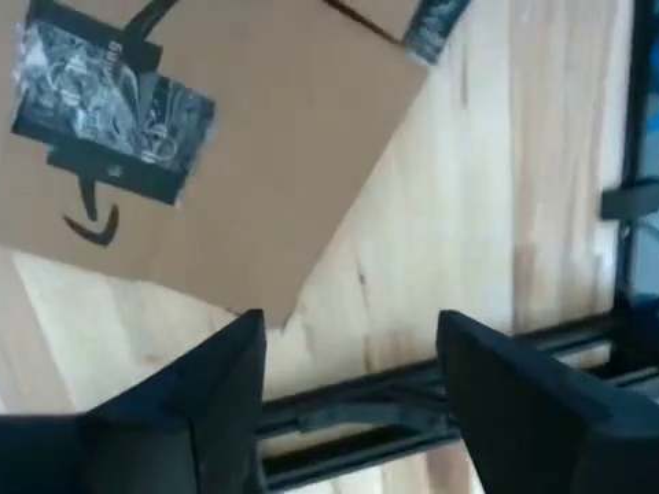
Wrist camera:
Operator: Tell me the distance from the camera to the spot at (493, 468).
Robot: 78 mm
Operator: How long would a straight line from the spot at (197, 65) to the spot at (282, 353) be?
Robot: 206 mm
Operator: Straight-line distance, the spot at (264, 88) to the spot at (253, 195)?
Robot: 68 mm
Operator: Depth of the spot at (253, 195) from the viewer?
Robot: 292 mm
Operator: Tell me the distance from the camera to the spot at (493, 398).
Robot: 76 mm
